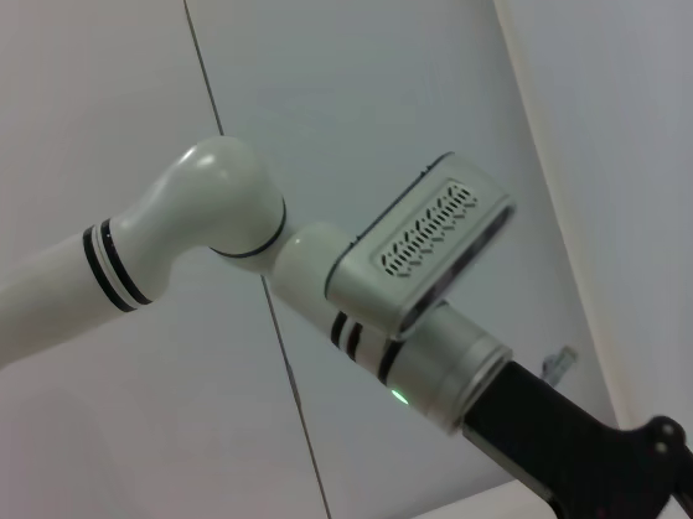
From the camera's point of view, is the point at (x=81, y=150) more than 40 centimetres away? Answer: yes
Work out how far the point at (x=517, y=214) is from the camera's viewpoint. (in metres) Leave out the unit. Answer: 0.895
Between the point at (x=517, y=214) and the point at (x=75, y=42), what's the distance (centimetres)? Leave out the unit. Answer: 52.4
